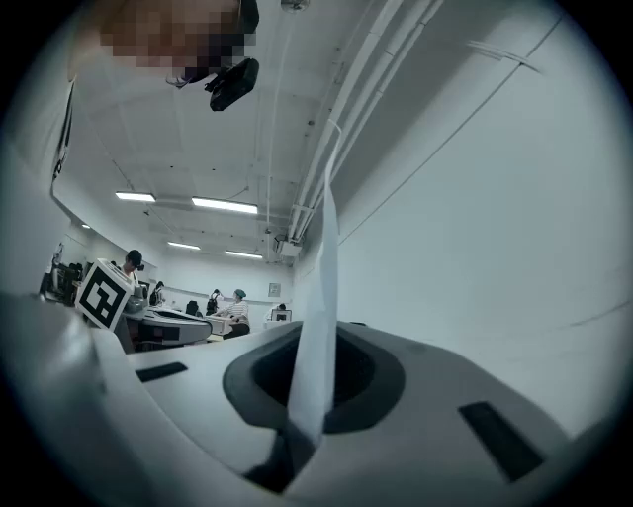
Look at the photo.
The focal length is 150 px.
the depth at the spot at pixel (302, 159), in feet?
8.3

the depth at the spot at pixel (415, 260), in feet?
2.8

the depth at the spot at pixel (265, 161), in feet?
8.2

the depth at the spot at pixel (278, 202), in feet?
11.4

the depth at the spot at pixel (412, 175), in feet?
3.0

